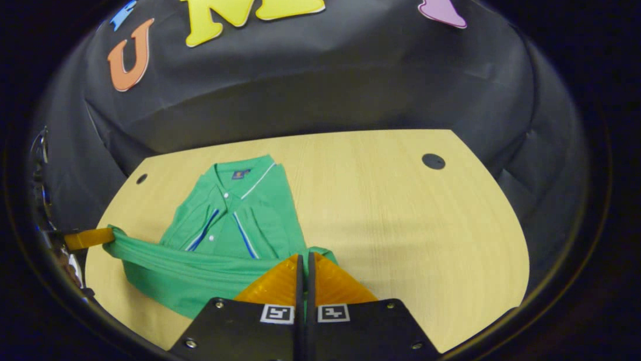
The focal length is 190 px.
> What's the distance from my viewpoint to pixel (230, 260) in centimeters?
20.2
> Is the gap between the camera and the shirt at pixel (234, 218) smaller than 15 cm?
Nope
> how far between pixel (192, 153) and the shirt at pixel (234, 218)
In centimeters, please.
36.4
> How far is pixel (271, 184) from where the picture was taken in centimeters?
34.5
